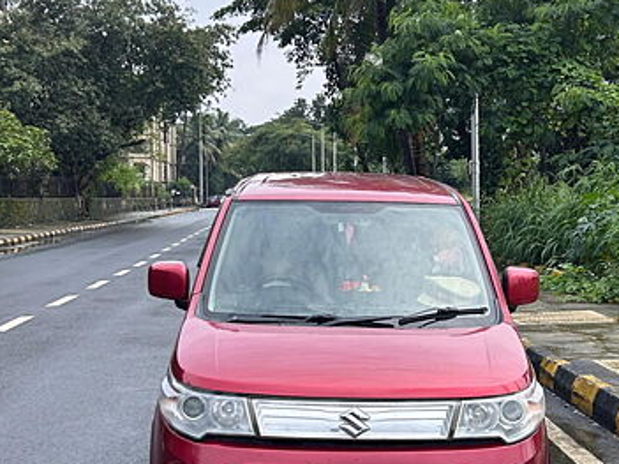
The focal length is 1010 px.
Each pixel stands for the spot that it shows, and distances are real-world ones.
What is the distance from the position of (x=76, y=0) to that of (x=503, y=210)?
30194 mm

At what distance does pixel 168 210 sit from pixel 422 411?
73441 millimetres

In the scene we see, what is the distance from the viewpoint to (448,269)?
4.43 m

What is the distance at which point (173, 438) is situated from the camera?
3.40m

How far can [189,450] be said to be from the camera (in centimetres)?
334

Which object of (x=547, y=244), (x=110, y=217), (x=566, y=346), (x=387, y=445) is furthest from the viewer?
(x=110, y=217)

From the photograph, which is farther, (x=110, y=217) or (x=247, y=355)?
(x=110, y=217)

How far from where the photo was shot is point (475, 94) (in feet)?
51.7

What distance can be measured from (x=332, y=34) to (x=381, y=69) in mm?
10128

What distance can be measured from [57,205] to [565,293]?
3507 cm

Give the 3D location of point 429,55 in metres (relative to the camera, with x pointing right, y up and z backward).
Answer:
(1.82, 2.68, -15.22)

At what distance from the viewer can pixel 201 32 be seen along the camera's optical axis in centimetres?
4204

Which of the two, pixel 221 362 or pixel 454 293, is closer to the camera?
pixel 221 362

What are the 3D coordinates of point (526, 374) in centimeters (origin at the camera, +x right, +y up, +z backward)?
(78, -51, -360)

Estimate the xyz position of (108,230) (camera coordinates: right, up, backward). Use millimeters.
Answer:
(-7756, 71, -39104)

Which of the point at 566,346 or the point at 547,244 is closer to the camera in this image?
the point at 566,346

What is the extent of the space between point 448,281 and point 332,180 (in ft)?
3.24

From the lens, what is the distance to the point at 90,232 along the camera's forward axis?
1480 inches

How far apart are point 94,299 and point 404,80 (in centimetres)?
592

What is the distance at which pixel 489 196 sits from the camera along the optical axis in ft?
70.4

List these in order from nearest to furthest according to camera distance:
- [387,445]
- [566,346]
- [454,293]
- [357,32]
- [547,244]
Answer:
[387,445], [454,293], [566,346], [547,244], [357,32]

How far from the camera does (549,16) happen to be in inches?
615

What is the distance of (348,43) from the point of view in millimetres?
28772
